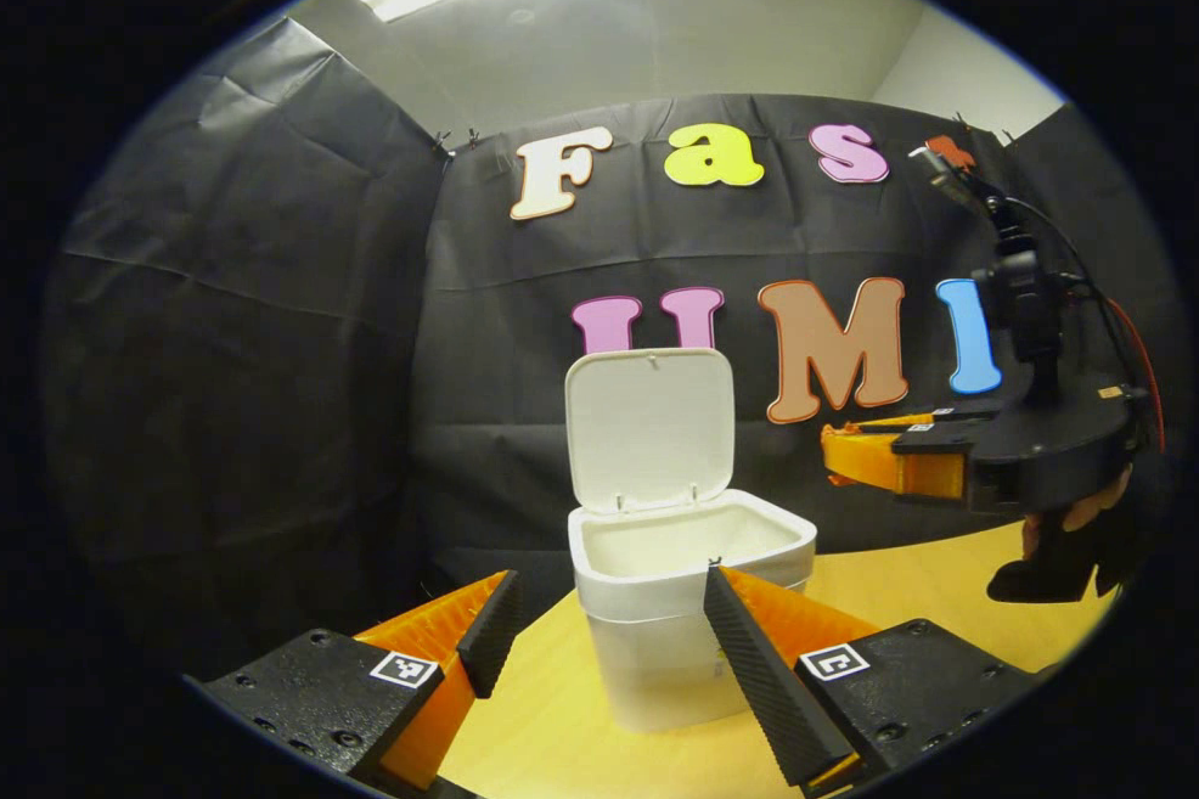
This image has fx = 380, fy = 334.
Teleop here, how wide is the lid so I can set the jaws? Best guess: 19.0 cm.
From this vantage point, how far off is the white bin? It's 41.6 cm away.
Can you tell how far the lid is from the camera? Estimated at 40.6 cm.
